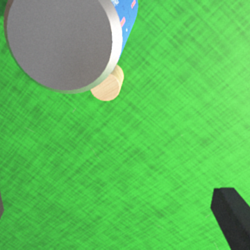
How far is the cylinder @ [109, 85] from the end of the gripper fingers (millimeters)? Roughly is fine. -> 146
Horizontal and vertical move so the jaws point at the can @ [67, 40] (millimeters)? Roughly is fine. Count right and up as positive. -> (-20, 63)
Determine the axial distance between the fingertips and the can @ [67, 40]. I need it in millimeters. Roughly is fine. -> 50
